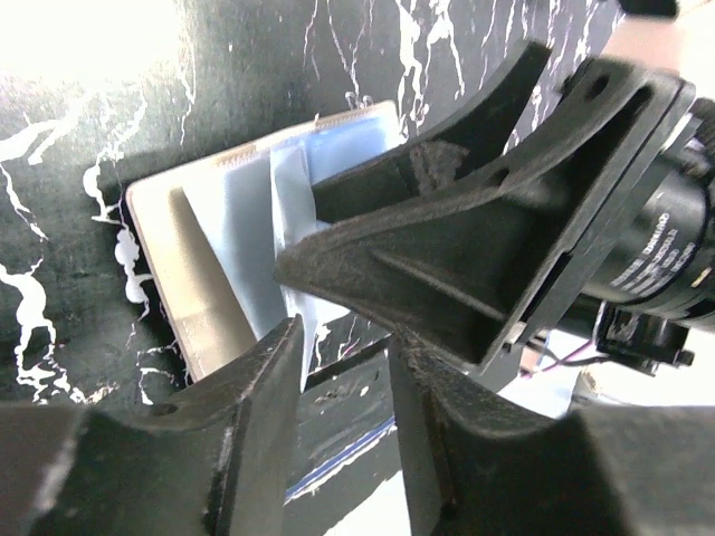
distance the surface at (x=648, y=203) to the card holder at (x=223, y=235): 14.8 centimetres
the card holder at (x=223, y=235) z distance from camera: 16.5 centimetres
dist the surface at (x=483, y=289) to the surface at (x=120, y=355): 13.6 centimetres
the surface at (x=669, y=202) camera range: 14.4 centimetres
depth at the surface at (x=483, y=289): 14.4 centimetres
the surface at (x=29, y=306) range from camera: 14.1 centimetres
